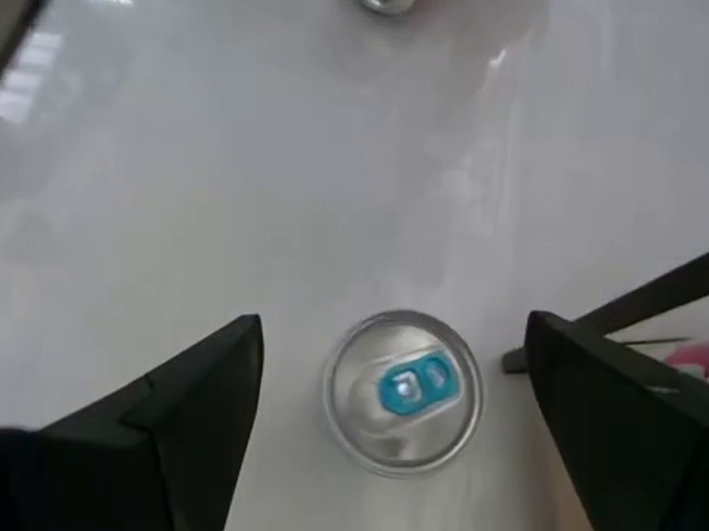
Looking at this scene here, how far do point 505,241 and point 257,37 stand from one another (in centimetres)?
24.8

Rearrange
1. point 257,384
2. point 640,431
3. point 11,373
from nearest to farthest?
point 640,431, point 257,384, point 11,373

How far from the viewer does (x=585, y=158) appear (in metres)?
0.352

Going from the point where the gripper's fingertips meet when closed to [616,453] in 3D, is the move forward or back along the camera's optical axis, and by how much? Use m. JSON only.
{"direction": "back", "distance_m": 0.030}

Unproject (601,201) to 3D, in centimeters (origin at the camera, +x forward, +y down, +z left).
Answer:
(34.0, -4.5, -17.5)

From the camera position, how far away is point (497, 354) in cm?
30.0

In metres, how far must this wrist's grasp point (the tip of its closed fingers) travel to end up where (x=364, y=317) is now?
0.193

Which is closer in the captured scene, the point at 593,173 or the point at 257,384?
the point at 257,384

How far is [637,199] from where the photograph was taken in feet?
1.122

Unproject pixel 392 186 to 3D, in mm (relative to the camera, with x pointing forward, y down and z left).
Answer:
(337, -55, -26)

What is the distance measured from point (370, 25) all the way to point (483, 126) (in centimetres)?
12.6

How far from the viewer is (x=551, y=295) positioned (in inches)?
12.39

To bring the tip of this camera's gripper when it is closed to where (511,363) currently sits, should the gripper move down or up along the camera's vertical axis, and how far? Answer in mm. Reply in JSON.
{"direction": "down", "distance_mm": 40}

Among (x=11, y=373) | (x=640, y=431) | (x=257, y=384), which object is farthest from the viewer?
(x=11, y=373)

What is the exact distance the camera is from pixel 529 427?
285 millimetres

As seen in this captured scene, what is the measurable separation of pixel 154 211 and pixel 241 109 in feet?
0.326

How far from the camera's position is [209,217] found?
1.058 ft

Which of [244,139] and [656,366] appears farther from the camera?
[244,139]

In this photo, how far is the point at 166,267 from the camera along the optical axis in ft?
1.014

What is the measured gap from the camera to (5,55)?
362mm

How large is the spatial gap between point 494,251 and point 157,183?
0.769 feet

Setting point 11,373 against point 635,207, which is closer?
point 11,373

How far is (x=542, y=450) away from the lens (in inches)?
11.04

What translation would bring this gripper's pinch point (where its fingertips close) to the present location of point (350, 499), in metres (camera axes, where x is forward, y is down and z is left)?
(0.158, 0.112, 0.012)

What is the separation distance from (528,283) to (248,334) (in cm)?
26.0

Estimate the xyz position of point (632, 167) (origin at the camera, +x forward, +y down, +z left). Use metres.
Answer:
(0.351, -0.072, -0.203)

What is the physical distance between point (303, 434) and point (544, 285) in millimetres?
180
